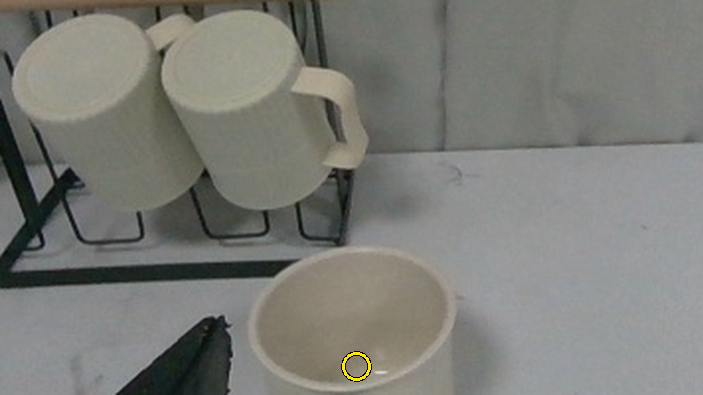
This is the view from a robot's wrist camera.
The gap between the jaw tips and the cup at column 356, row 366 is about three hundred forty millimetres.
